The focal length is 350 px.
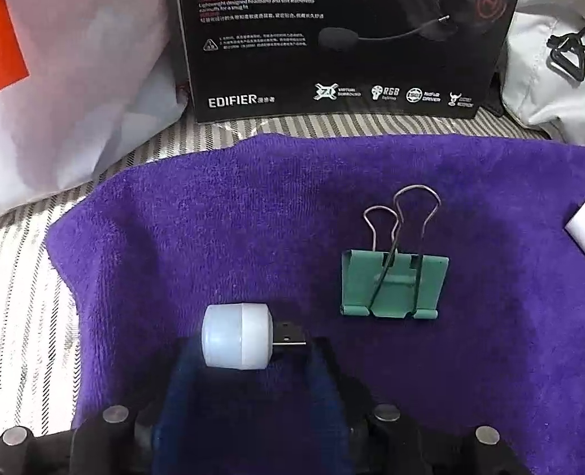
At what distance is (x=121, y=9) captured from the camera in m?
0.114

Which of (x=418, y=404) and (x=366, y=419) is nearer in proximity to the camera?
(x=366, y=419)

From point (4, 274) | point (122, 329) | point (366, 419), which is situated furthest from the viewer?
point (4, 274)

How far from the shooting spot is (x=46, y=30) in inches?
3.34

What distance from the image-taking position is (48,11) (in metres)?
0.080

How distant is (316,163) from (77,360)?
0.132 m

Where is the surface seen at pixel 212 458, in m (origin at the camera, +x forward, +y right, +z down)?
(0.098, -0.025, 0.075)

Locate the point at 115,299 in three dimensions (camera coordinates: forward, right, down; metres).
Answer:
(0.102, -0.058, 0.020)

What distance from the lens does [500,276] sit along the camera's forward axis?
149mm

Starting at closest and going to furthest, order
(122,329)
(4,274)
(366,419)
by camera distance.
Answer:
(366,419), (122,329), (4,274)

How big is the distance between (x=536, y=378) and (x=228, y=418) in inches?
5.39

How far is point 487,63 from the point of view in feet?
0.634

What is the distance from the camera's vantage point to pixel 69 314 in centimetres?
13.0

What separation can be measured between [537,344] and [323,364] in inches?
4.50

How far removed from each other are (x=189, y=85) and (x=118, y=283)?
136 millimetres

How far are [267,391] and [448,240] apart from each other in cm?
10.9

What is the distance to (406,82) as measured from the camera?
202 millimetres

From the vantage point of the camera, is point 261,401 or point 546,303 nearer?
point 261,401

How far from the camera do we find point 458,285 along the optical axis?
144 millimetres

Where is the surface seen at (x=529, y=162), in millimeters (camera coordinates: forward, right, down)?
(169, 143, -46)

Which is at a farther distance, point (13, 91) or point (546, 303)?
point (546, 303)

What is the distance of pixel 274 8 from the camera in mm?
151

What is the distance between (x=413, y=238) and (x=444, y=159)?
43 mm
